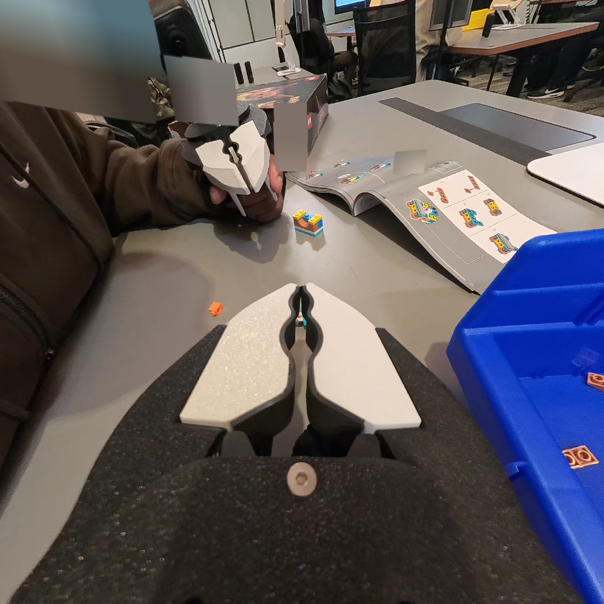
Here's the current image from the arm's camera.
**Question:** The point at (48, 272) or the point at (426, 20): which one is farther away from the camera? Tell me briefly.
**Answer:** The point at (426, 20) is the more distant one.

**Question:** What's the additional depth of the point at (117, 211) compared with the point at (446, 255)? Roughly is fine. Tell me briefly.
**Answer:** 12 cm.

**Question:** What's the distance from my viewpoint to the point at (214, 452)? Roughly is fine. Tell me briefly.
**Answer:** Depth: 6 cm.

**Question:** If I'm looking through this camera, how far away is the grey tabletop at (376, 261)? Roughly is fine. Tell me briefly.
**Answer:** That's 26 cm.

